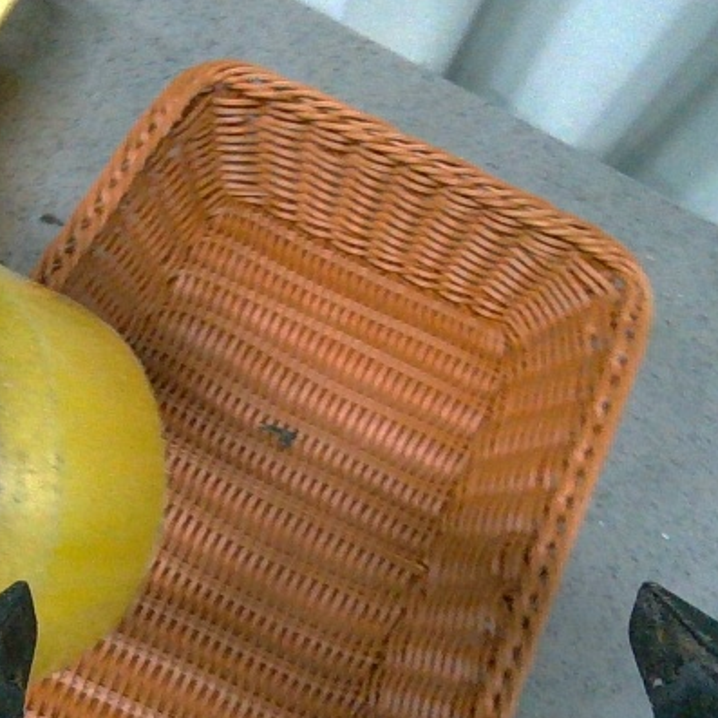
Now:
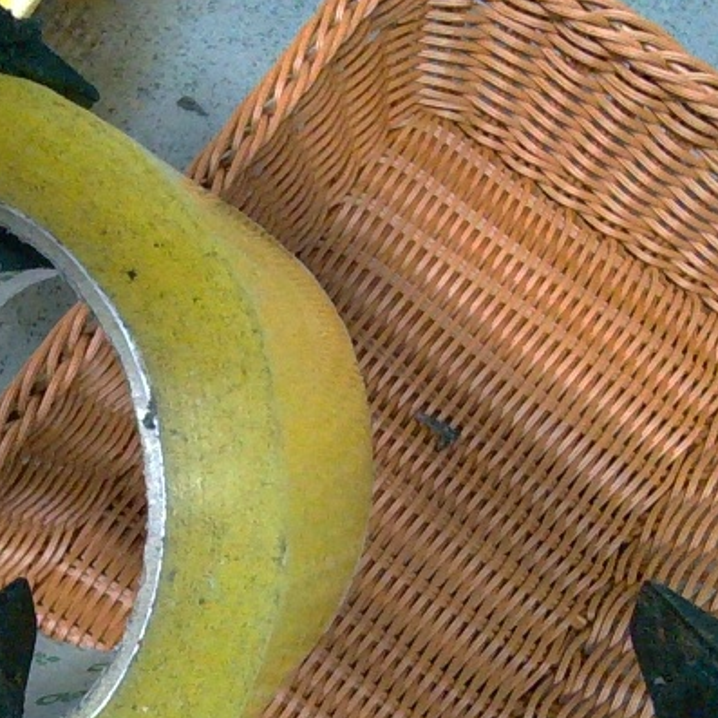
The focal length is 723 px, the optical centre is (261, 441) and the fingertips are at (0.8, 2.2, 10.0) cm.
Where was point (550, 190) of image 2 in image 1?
[339, 244]
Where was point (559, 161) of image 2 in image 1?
[340, 222]
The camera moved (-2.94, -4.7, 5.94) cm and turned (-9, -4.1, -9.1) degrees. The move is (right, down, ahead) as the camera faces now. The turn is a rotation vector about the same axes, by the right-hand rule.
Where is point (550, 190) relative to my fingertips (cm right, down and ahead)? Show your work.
Same point in image 1: (339, 244)
Lens distortion: small
Corrected for the turn = (339, 244) rotated by (9, 4.1, 9.1) degrees = (440, 133)
Disparity in x = 440 - 550 = -110 px
Pixels from centre = 440 - 261 = 179 px
Depth = (focal length · move right - pixels from centre · move ahead) / disparity = (723 · (-2.94) - 179 · 5.94) / (-110) = (-2125.62 - 1063.26) / (-110) = -3188.88 / (-110) = 29.0 cm
Right of the camera = (x - centre x) · depth / focal length = (550 - 261) · 29.0 / 723 = 11.6 cm
Down from the camera = (y - centre y) · depth / focal length = (190 - 441) · 29.0 / 723 = -10.1 cm
From the fingertips = (right, down, depth) - fingertips = (11.6, -10.1, 29.0) - (0.8, 2.2, 10.0) = (10.8, -12.3, 19.0) cm
Between the fingers? no
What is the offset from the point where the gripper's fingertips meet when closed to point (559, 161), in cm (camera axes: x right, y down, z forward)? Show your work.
Same point in image 1: (340, 222)
Lens distortion: small
Corrected for the turn = (340, 222) rotated by (9, 4.1, 9.1) degrees = (445, 109)
Disparity in x = 445 - 559 = -114 px
Pixels from centre = 445 - 261 = 184 px
Depth = (focal length · move right - pixels from centre · move ahead) / disparity = (723 · (-2.94) - 184 · 5.94) / (-114) = (-2125.62 - 1092.96) / (-114) = -3218.58 / (-114) = 28.2 cm
Right of the camera ≈ 11.8 cm
Down from the camera ≈ -11.0 cm
From the fingertips = (right, down, depth) - fingertips = (11.8, -11.0, 28.2) - (0.8, 2.2, 10.0) = (11.0, -13.2, 18.2) cm
Between the fingers? no
